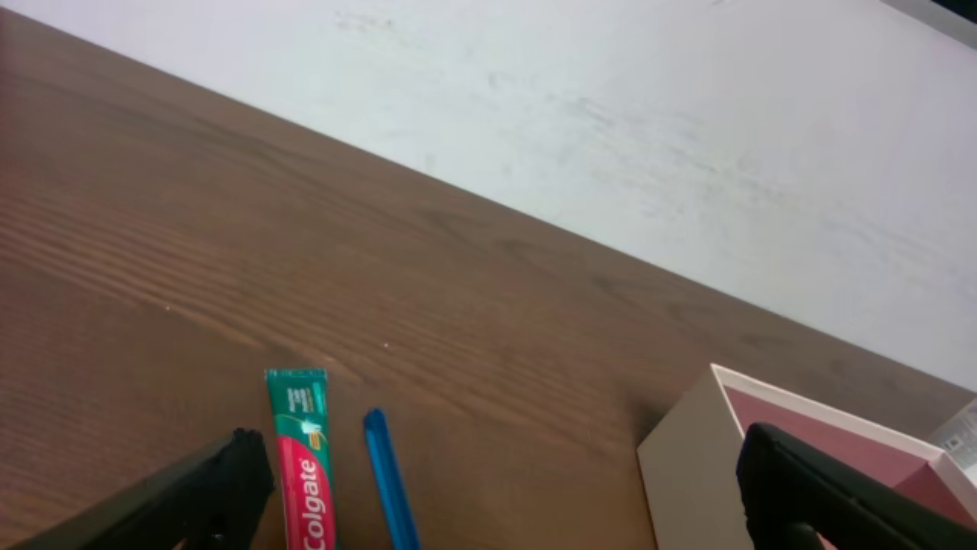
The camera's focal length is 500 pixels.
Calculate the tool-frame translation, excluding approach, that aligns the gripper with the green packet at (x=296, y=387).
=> Left by 4 inches; down by 4 inches.
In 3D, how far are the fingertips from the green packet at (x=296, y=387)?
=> About 9 inches.
